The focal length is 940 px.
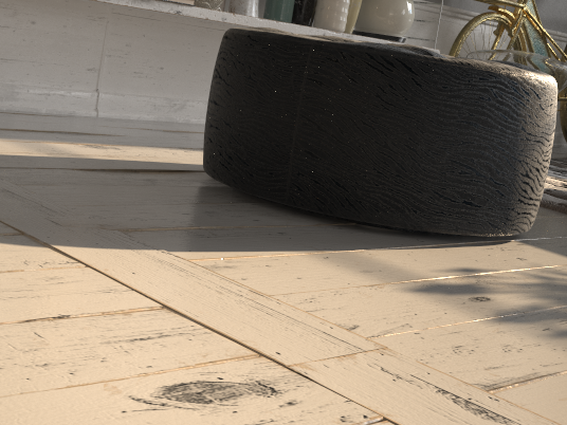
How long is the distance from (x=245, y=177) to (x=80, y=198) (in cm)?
36

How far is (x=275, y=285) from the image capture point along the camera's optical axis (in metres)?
1.27

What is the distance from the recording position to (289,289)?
4.16ft

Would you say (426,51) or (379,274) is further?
(426,51)

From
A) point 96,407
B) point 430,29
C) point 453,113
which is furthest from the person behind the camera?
point 430,29

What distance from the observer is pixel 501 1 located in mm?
4023

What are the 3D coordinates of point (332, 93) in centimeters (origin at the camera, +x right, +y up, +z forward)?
(9, 22, 172)

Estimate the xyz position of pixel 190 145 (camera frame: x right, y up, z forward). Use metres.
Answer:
(-0.26, 0.19, 2.59)

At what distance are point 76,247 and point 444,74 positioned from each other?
78cm

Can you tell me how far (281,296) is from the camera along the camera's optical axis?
3.99ft

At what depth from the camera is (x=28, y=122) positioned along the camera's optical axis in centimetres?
249

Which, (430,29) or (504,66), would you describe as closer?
(504,66)

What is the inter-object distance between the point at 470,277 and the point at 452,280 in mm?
58

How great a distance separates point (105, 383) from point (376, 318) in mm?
453

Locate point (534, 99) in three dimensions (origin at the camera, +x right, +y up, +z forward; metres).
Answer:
(0.48, 0.22, 1.82)

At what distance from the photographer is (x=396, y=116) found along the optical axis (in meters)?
1.71

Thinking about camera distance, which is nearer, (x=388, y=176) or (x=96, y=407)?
(x=96, y=407)

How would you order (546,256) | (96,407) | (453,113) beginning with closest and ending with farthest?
(96,407), (453,113), (546,256)

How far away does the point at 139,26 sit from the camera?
9.82 ft

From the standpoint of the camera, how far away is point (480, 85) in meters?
1.73

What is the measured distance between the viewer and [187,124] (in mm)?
3170

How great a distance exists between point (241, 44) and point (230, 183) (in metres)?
0.28

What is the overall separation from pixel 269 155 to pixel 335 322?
69 centimetres
